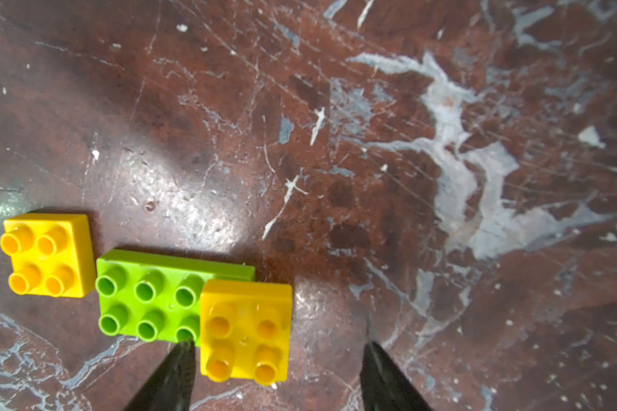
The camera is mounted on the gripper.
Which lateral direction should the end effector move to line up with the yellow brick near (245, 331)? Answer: left
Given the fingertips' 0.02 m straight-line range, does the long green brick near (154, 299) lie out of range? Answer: yes
